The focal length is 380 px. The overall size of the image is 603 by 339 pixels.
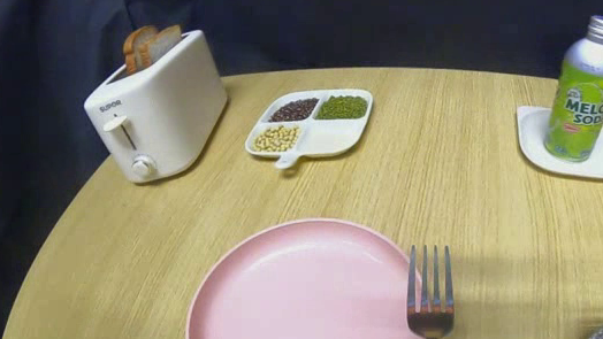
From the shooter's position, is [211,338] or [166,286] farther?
[166,286]

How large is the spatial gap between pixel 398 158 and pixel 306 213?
12.3 centimetres

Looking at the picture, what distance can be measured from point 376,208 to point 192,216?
20.8 cm

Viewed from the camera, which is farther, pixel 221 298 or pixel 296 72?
pixel 296 72

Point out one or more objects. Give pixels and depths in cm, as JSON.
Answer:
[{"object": "toaster", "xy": [154, 113], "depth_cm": 41.9}, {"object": "bottle", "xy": [582, 92], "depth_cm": 27.2}, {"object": "pink plate", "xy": [298, 328], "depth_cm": 27.1}, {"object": "table", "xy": [494, 184], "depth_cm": 33.9}, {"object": "divided tray", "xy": [312, 123], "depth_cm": 46.8}]

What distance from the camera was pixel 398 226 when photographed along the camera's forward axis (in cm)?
32.9

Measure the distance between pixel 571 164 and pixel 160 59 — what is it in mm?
503

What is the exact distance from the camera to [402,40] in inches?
24.78

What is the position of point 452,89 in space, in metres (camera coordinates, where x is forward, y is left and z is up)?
(0.501, -0.206, 0.139)

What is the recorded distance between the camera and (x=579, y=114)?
0.946 ft

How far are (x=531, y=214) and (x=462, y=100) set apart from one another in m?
0.235

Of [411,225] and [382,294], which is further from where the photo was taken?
[411,225]

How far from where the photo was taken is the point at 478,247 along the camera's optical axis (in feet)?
0.941

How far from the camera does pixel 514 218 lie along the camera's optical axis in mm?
299

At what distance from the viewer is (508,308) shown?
234 millimetres

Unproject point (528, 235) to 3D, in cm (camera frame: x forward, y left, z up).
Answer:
(28.1, -19.6, -6.3)

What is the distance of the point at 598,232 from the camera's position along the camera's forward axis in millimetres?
257

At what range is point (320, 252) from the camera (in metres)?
0.319
